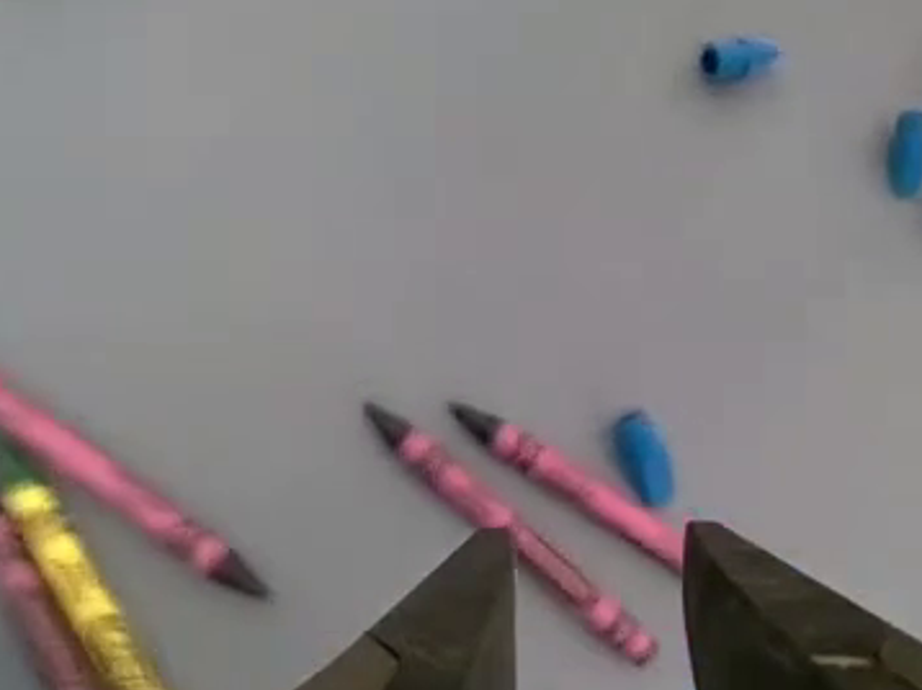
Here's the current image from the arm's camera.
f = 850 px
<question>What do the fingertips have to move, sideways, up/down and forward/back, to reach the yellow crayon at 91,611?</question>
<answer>10 cm to the left, 4 cm down and 6 cm forward</answer>
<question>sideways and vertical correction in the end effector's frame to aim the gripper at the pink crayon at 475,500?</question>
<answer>2 cm to the left and 3 cm down</answer>
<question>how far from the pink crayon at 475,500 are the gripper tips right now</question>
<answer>10 cm</answer>
